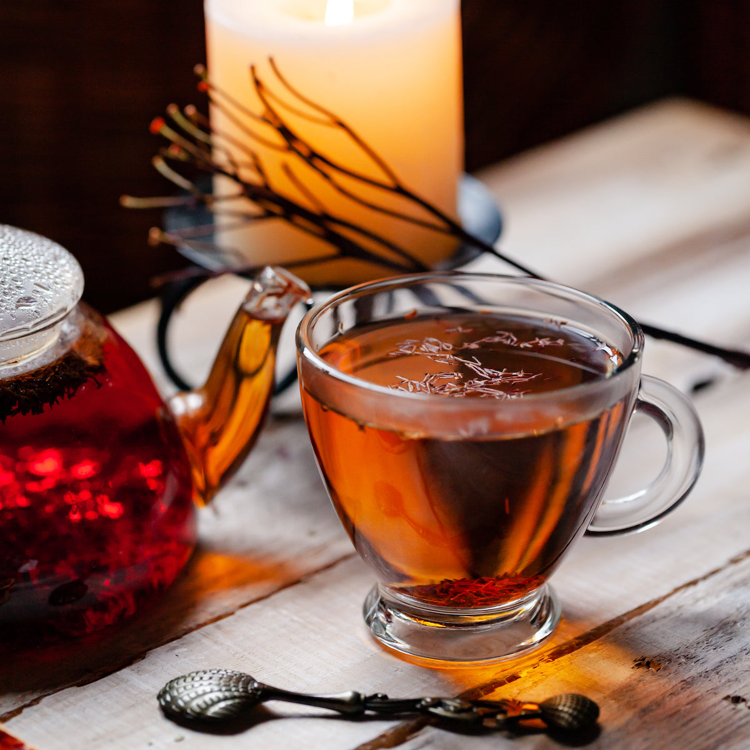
How wide must the gripper open to fit around the cup handle seen at (670, 472), in mm? Spell it out. Answer: Twenty-five millimetres.
The length of the cup rim seen at (447, 277) is what, in mm? Spell it out. Answer: Ninety millimetres.
The teapot spout seen at (237, 384): how long, in mm? Spell it out. Answer: Seventy-three millimetres.
In terms of depth, which comes first from the camera: the ornate silver teaspoon seen at (250, 693) or the teapot spout seen at (237, 384)? Answer: The ornate silver teaspoon.
How long is the cup foot base seen at (462, 630) physically, in mm? Spell it out. Answer: Forty-nine millimetres.
Tell me how long the ornate silver teaspoon seen at (250, 693) is, end to end. Use mm. Spell it out. Answer: One hundred eleven millimetres.
